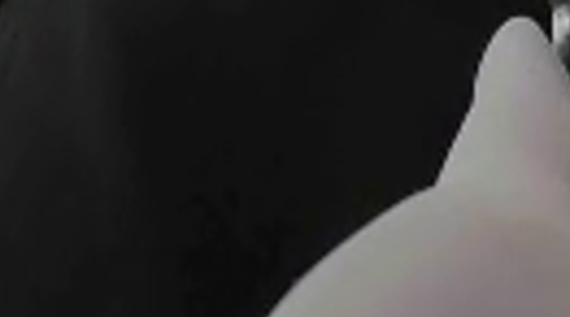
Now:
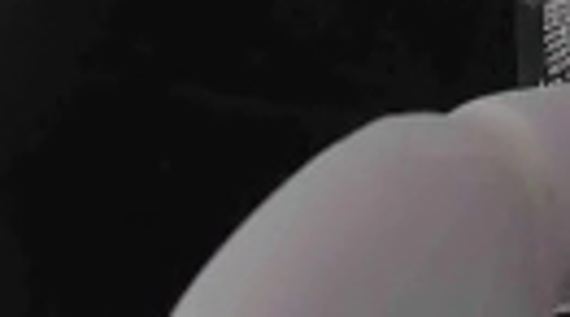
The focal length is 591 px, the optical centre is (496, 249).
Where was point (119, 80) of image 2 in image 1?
out of view
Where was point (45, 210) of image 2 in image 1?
out of view
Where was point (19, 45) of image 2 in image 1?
out of view
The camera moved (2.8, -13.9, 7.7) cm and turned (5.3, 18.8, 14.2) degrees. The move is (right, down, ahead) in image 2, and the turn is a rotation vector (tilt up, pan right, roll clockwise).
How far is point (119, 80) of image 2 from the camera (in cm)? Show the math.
In image 1: out of view, so can't triangulate
Depth by eye: about 74.5 cm
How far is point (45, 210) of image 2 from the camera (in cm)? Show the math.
In image 1: out of view, so can't triangulate
Depth by eye: about 64.7 cm
